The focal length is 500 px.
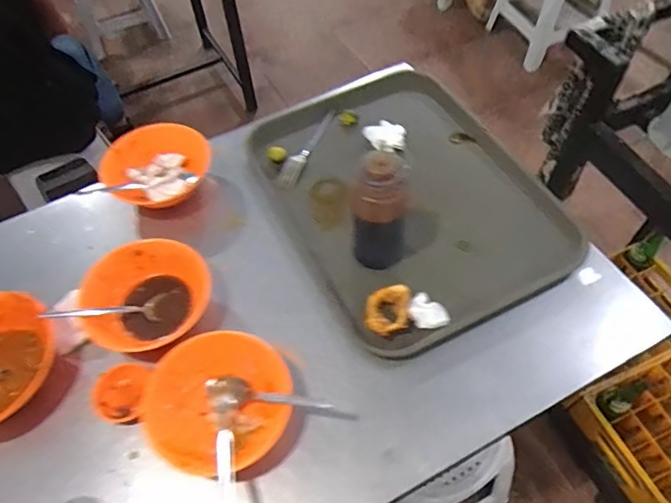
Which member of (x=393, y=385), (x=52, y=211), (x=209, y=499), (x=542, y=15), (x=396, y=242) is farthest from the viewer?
(x=542, y=15)

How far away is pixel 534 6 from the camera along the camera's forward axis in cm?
244.4

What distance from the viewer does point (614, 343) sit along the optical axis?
0.614 metres

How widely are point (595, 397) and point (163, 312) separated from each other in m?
0.958

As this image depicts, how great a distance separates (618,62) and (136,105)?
6.336 feet

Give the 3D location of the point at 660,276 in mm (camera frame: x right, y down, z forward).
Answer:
(849, 67, 1336)

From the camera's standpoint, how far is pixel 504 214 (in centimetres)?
73.9

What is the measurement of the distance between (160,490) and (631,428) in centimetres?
104.3

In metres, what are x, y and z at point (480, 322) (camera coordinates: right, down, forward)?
(0.180, 0.089, 0.631)

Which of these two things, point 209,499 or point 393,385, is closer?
point 209,499

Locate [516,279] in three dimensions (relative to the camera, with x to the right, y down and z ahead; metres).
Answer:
(0.238, 0.038, 0.668)

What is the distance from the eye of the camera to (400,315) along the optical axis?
0.615m

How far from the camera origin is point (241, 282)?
694mm

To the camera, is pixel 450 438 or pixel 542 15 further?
pixel 542 15

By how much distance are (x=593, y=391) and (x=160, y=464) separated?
0.967 metres

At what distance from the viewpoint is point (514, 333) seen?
2.037 feet

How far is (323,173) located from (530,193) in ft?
1.022

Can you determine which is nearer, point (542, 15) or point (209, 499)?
point (209, 499)

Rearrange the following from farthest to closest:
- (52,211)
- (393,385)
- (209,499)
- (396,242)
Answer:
(52,211)
(396,242)
(393,385)
(209,499)

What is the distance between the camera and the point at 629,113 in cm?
81.1

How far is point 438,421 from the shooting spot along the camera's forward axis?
56.6 cm

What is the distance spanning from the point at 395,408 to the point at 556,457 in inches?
38.92

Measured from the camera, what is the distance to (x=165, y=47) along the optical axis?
2632 mm
